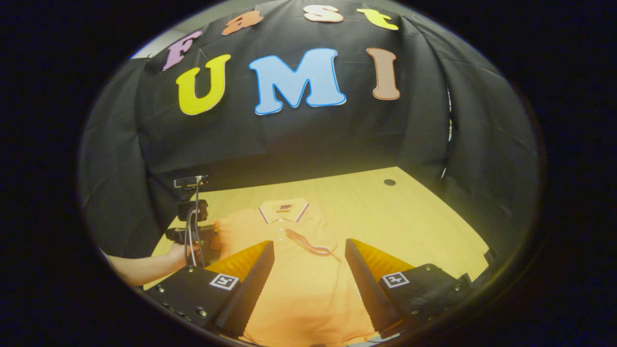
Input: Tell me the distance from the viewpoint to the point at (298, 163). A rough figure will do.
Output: 66 cm
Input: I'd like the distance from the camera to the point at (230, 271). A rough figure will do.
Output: 8 cm
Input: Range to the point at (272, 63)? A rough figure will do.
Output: 41 cm
